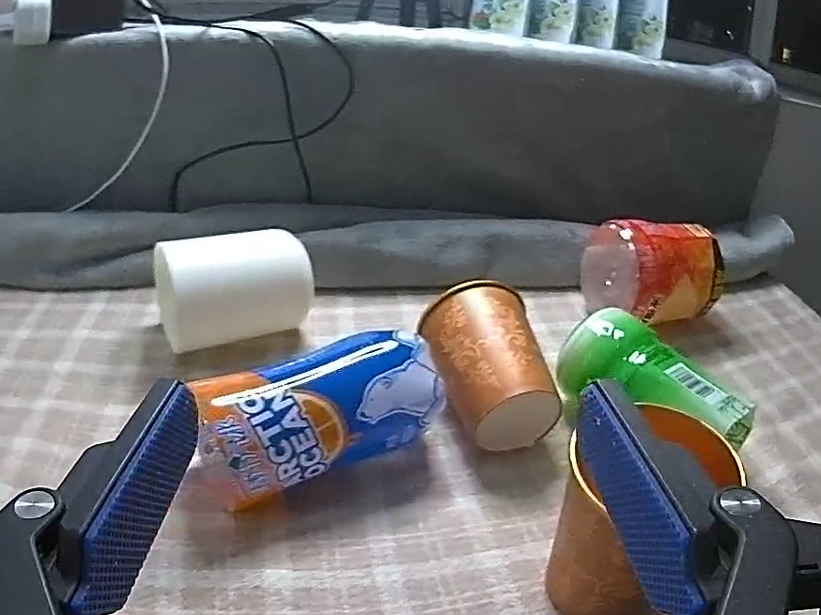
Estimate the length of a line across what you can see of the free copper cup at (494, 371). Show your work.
Actual size: about 10.1 cm
Endpoints: (458, 286), (526, 445)
Apparent size = sqrt((526 - 458)^2 + (445 - 286)^2) = 173 px
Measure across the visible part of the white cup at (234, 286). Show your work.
Actual size: about 6.9 cm
Endpoints: (227, 234), (242, 339)
Apparent size = sqrt((242 - 227)^2 + (339 - 234)^2) = 106 px
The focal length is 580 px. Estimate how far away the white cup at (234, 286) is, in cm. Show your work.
Depth = focal length * actual size / apparent size = 580 * 6.9 / 106 = 37.8 cm
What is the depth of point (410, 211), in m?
0.50
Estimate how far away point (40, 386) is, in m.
0.31
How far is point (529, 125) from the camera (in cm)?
48.6
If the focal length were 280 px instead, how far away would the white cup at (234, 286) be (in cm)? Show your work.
Depth = focal length * actual size / apparent size = 280 * 6.9 / 106 = 18.2 cm
